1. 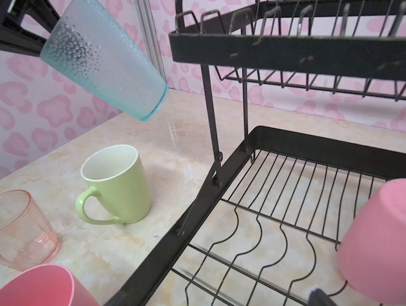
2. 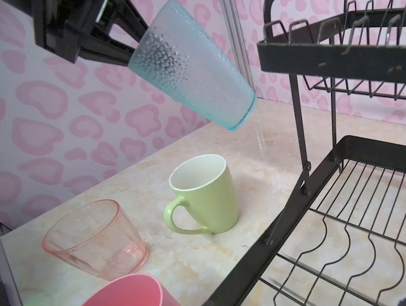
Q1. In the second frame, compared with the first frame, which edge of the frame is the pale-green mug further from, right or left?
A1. left

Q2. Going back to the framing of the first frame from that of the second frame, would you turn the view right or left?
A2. right

